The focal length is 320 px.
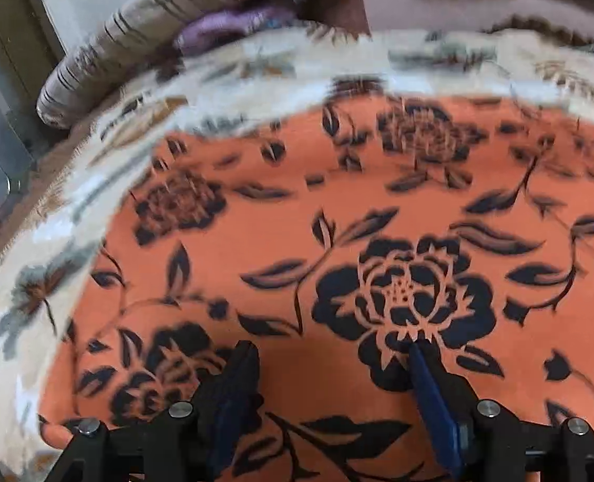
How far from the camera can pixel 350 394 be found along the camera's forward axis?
0.350 ft

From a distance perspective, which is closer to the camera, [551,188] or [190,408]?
[190,408]

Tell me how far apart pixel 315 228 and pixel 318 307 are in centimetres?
4.4

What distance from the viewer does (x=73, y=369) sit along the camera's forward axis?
5.36 inches

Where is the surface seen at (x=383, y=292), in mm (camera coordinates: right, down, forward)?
(36, 21, 131)

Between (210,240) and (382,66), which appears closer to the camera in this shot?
(210,240)

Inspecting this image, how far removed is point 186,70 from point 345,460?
1.951 ft

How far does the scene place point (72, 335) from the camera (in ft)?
0.489

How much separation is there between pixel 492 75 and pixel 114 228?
0.401 m

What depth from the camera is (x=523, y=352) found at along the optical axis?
0.091m

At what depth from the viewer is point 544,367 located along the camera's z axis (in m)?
0.083

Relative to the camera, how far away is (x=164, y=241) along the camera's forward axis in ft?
0.588

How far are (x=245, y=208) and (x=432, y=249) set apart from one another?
10.5cm

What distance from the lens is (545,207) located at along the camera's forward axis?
128 mm

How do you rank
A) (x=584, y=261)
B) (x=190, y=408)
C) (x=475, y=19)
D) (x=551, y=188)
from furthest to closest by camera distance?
(x=475, y=19) > (x=551, y=188) > (x=584, y=261) > (x=190, y=408)

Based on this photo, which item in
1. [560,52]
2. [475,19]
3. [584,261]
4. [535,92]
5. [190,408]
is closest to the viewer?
[190,408]

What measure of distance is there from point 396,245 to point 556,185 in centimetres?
10.2

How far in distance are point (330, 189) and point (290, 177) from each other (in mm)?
30

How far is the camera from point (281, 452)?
96mm

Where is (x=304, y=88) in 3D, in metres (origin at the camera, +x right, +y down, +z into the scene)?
(0.005, -0.171, 0.334)

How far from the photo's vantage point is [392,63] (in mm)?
350

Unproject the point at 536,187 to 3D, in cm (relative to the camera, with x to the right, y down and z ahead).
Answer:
(12.8, -3.2, 13.7)
